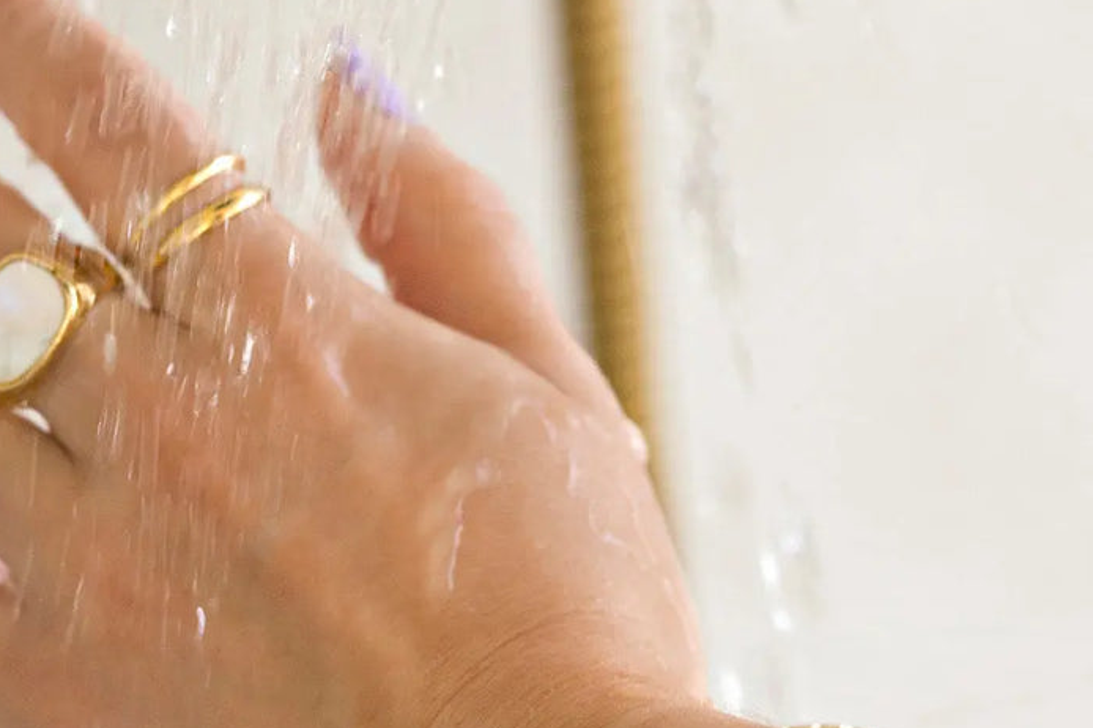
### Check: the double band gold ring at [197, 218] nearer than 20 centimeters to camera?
no

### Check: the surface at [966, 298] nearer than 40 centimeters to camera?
no

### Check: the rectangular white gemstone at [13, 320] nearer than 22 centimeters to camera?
no

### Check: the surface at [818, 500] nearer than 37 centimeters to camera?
no

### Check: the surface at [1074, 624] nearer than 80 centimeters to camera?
yes

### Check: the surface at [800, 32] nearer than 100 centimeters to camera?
yes

